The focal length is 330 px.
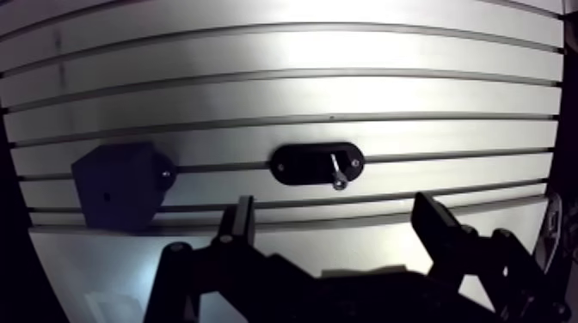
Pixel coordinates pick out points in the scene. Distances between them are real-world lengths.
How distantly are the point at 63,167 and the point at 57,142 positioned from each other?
0.110ft

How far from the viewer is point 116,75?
13.00 inches

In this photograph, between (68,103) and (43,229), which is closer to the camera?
(68,103)

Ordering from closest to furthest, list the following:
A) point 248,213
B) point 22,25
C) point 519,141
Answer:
point 248,213 → point 22,25 → point 519,141

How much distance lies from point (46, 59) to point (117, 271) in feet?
0.976

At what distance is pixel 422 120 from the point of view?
35.6 cm

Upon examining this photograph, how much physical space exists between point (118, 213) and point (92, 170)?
5.2cm

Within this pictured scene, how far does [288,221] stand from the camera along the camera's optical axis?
394mm

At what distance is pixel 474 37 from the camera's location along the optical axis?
32.7 centimetres

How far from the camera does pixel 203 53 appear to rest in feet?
1.073

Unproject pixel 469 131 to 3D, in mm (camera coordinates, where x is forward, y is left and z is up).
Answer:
(360, -240, 42)

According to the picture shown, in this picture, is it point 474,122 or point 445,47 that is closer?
point 445,47

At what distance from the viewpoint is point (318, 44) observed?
1.071 feet

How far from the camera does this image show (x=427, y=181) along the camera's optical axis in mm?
380

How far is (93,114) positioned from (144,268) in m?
0.211

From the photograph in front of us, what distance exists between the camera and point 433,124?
14.03 inches

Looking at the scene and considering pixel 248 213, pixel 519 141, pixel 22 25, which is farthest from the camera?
pixel 519 141

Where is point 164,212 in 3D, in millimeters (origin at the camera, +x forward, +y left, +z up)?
(389, 138, -59)

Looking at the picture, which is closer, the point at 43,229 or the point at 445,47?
the point at 445,47

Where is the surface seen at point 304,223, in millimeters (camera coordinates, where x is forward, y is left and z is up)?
(392, -34, -71)

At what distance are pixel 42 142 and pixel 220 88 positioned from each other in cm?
25.7

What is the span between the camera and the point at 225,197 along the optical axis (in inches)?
15.04

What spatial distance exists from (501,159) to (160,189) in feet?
1.443
